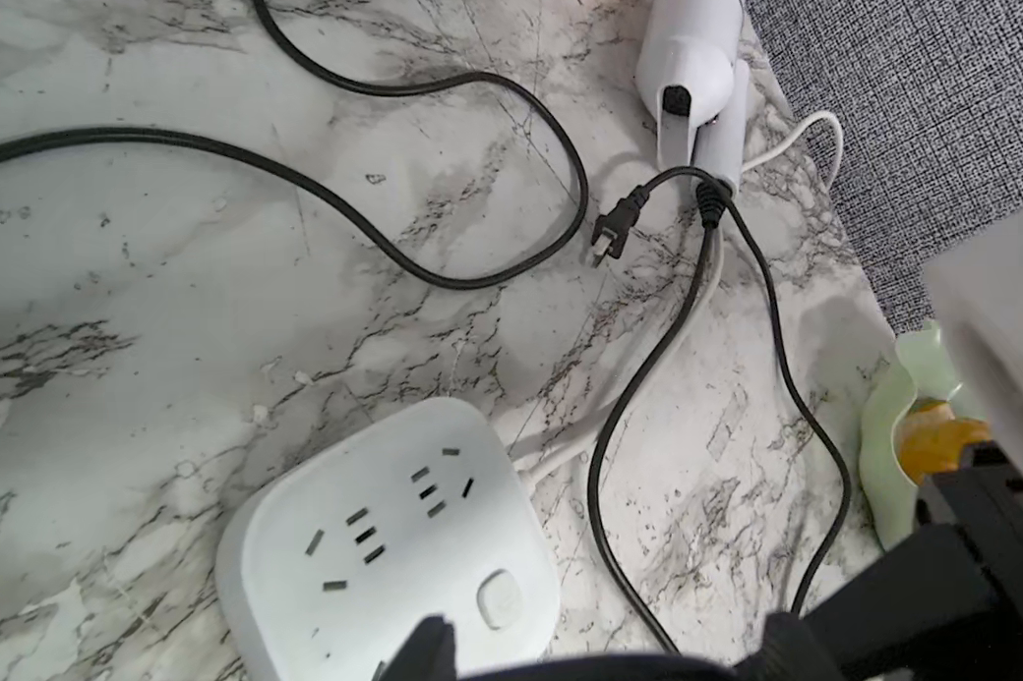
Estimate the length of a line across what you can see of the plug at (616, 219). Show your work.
Real span: about 4.3 cm
Edges: (596, 265), (630, 191)
Span in the image = sqrt((630 - 596)^2 + (265 - 191)^2) = 81 px
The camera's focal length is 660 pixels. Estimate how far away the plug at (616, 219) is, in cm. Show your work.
Depth = focal length * real span / span in the image = 660 * 4.3 / 81 = 35.0 cm
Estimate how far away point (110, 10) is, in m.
0.231
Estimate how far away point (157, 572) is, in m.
0.191
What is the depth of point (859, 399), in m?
0.513
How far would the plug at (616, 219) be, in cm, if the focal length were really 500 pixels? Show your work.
Depth = focal length * real span / span in the image = 500 * 4.3 / 81 = 26.5 cm
